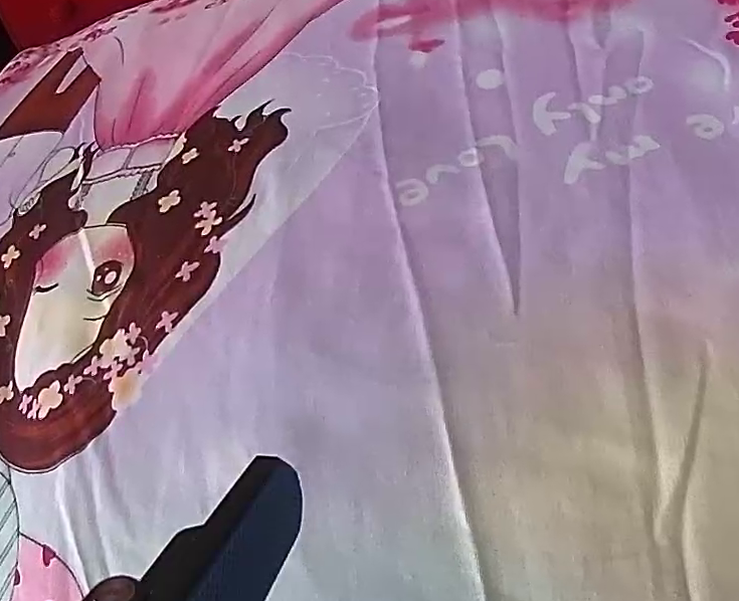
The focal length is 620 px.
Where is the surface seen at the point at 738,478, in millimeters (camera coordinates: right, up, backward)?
(102, -53, -147)

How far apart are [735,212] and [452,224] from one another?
10.7 cm

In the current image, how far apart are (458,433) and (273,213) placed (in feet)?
0.417

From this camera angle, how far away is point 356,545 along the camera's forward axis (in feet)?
0.570

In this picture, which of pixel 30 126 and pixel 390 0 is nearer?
pixel 390 0

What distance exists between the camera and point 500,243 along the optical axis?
0.717 feet

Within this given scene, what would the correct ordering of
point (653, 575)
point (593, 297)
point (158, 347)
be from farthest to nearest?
point (158, 347) > point (593, 297) > point (653, 575)

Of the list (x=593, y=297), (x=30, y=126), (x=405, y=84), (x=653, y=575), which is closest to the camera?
(x=653, y=575)

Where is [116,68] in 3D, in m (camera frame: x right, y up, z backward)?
(-0.191, 0.158, -0.396)

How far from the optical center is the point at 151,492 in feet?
0.670

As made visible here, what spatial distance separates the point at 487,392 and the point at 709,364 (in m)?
0.071

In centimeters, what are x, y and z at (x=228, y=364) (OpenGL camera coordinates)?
(-5.2, -2.3, -22.2)

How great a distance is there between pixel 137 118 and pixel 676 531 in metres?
0.348

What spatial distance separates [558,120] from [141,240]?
0.646 feet

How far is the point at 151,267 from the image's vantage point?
0.869 feet

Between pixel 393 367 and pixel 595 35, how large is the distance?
20.1cm

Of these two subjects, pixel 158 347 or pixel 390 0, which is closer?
pixel 158 347

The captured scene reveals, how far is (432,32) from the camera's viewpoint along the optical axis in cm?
30.9

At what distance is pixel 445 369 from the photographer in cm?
19.7

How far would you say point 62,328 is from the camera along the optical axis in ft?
0.867

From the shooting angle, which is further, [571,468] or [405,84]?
[405,84]

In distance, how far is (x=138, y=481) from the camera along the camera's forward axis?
20.8 cm

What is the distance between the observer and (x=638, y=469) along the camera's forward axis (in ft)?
0.524
